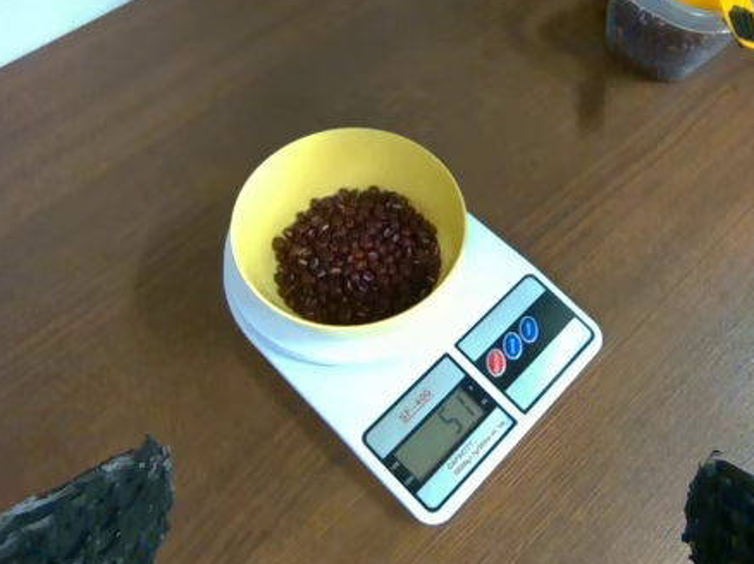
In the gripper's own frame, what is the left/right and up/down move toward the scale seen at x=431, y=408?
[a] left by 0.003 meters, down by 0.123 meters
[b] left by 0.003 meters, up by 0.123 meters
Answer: a
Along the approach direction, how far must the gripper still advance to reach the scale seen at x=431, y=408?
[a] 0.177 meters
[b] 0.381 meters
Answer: a
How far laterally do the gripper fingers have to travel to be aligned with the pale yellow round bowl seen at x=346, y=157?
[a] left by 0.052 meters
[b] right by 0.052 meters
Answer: a
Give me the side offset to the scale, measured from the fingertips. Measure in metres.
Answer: Left by 0.003 meters.
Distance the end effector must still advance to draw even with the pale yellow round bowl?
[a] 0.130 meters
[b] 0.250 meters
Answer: b
